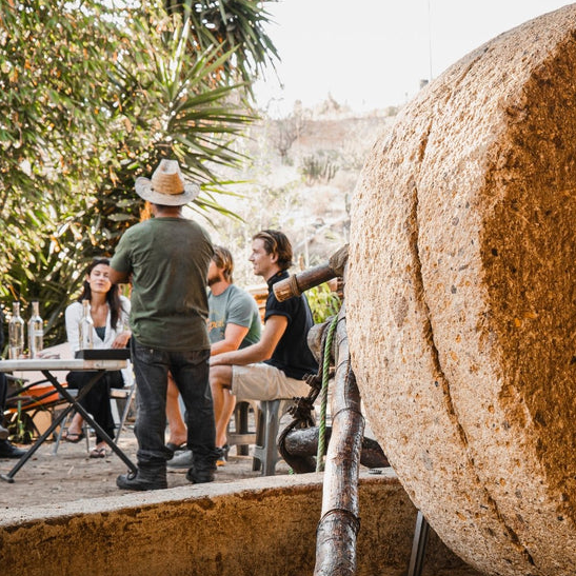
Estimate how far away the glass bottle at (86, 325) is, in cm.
633.6
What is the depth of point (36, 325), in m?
6.15
